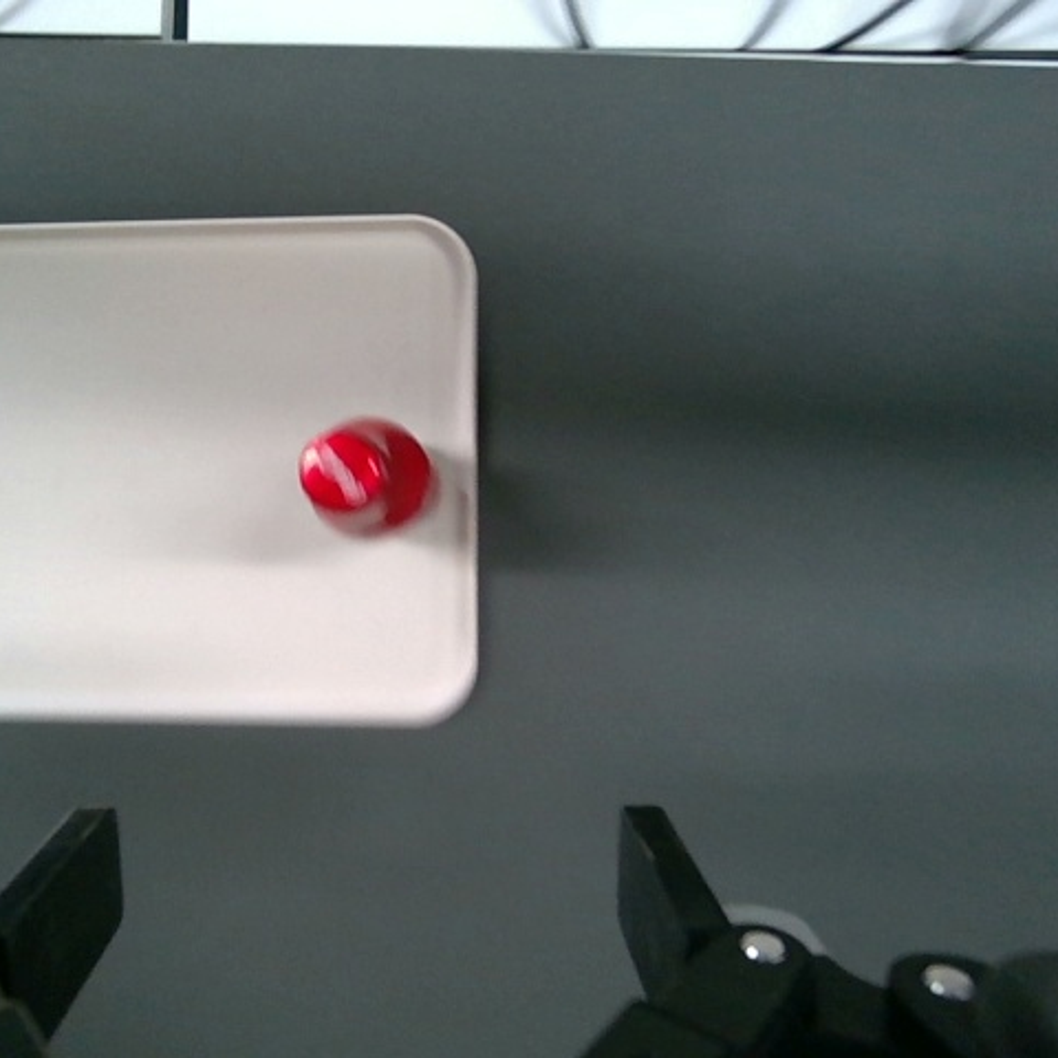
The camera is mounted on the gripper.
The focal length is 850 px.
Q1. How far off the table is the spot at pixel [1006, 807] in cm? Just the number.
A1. 0.0

